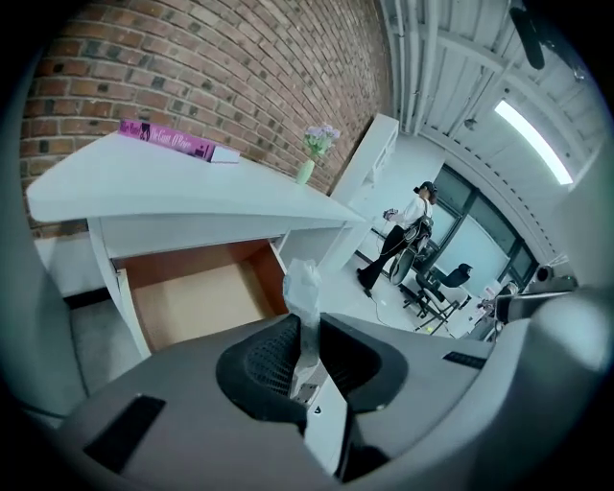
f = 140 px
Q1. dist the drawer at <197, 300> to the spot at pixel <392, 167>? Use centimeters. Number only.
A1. 339

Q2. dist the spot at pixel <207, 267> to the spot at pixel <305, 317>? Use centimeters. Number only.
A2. 30

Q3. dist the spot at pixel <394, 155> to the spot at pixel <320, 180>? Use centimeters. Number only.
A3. 211

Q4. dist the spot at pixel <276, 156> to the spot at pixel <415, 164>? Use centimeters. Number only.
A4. 290

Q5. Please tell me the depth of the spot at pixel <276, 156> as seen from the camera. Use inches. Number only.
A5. 35

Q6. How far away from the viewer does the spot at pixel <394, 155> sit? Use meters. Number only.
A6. 2.42

